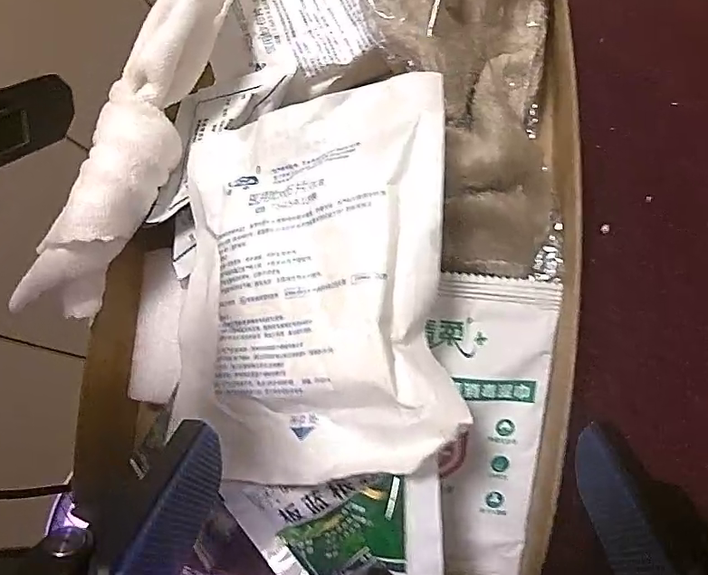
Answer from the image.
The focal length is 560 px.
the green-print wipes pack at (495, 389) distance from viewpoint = 21.0 cm
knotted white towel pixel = (124, 154)
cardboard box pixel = (563, 172)
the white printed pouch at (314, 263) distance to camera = 20.4 cm
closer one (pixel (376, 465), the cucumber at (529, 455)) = not in the image
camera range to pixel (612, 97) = 25.1 cm
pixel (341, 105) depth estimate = 20.9 cm
